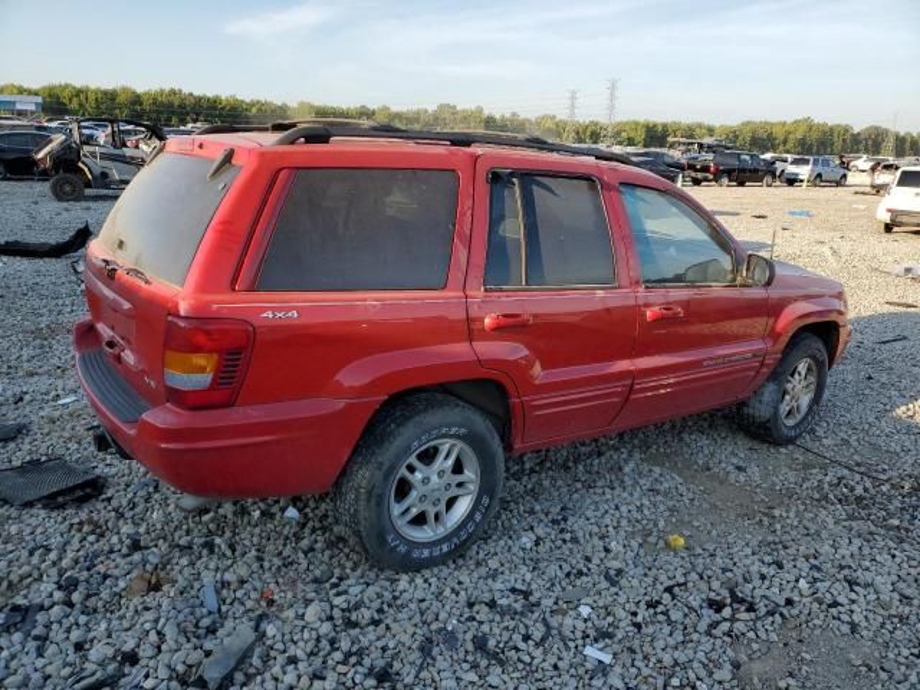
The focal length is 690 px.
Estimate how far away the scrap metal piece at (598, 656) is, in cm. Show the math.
Endpoints: (583, 649), (613, 660)
True size ≈ 12.7 cm
Size in the image = √((613 - 583)² + (660 - 649)²) = 32 px
Depth = focal length × true size / size in the image = 690 × 12.7 / 32 = 273.8 cm
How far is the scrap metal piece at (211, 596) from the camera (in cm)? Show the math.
Endpoints: (206, 579), (213, 613)
True size ≈ 14.9 cm
Size in the image = √((213 - 206)² + (613 - 579)²) = 35 px
Depth = focal length × true size / size in the image = 690 × 14.9 / 35 = 293.7 cm
